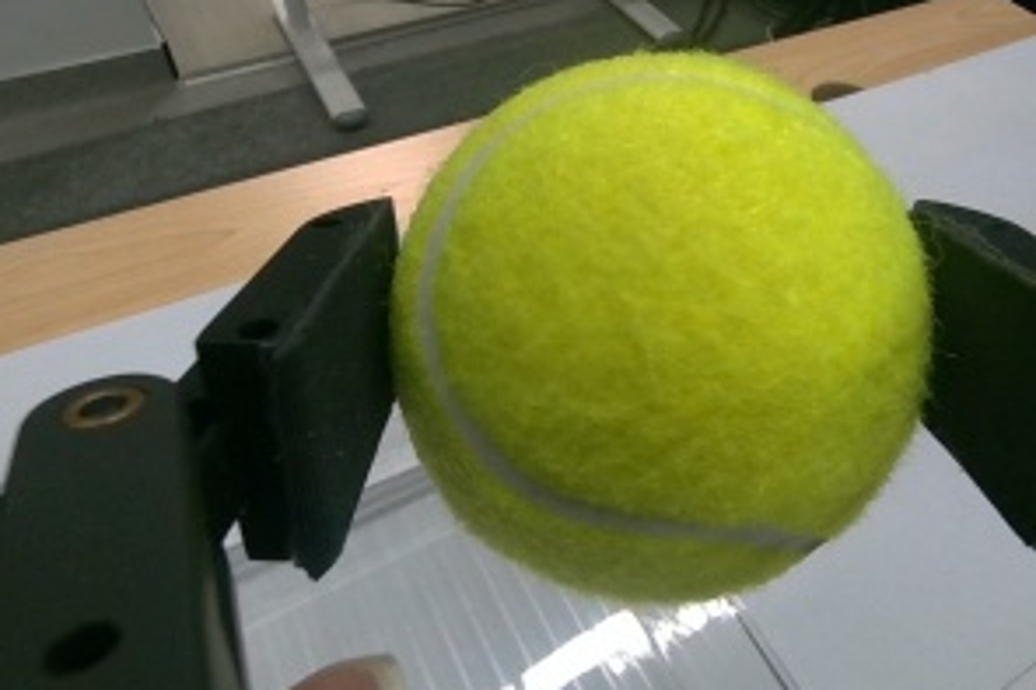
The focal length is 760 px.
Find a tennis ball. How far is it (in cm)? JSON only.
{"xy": [659, 306], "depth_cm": 8.1}
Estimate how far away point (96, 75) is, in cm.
155.5
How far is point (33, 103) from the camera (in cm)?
151.0
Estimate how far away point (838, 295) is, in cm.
8.4
